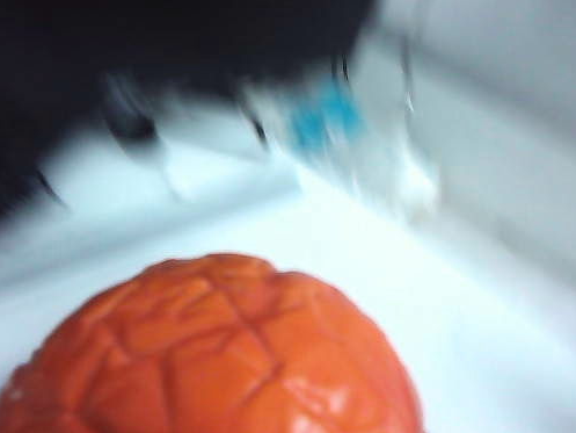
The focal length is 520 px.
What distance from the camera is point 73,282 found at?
0.967 feet

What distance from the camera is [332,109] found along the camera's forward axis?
57.8 cm

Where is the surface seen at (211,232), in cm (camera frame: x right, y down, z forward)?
(-5.4, 1.1, 37.0)

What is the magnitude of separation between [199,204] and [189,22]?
0.412ft

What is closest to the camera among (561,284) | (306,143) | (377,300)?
(377,300)

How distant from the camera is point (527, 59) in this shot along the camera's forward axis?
1.961 ft

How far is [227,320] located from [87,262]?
0.850 ft

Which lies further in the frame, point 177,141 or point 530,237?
point 530,237

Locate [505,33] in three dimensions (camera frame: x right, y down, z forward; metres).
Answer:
(0.242, -0.204, 0.602)

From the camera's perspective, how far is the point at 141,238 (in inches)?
13.43

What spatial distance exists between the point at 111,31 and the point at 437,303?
0.939 feet

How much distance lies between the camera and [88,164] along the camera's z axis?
38.2cm

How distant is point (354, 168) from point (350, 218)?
11.4 centimetres

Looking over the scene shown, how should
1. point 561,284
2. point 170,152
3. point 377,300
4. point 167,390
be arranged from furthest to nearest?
point 561,284 > point 170,152 > point 377,300 > point 167,390

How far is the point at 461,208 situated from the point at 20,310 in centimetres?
51.9

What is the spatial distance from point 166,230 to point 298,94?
31.0cm

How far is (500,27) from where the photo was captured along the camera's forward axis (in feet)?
1.981

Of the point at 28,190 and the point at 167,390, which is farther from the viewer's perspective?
the point at 28,190

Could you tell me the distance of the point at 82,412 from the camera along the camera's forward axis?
6.7 cm

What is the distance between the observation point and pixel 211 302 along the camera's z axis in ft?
0.259

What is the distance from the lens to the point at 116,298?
0.268 feet

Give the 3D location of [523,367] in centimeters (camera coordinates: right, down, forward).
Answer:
(16.3, 10.4, 37.2)

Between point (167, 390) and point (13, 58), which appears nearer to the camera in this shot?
point (167, 390)
